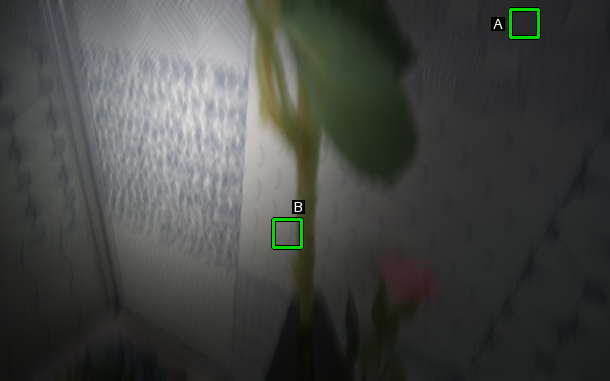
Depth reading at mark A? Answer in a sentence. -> Mark A sits about 21.3 centimeters away.
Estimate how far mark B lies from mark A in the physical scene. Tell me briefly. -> Around 37.2 centimeters, point to point.
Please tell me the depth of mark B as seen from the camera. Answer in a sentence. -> The camera is 37.1 centimeters from mark B.
